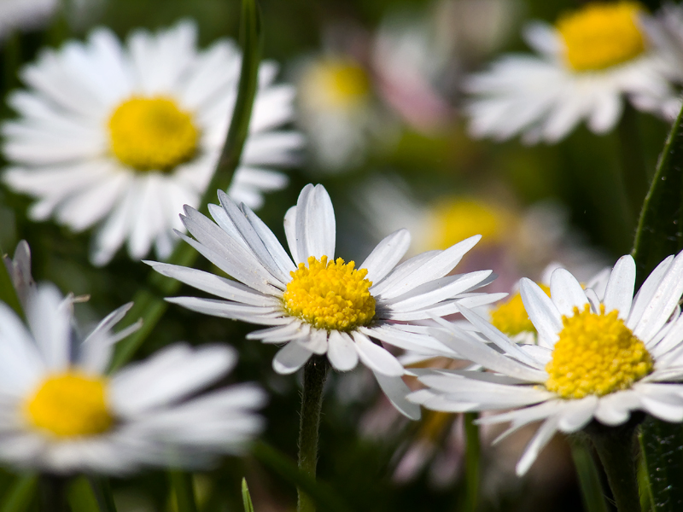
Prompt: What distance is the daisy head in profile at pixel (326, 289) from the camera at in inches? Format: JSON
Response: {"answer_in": 3.3}

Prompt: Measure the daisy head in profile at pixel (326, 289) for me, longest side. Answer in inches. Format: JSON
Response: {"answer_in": 1.0}

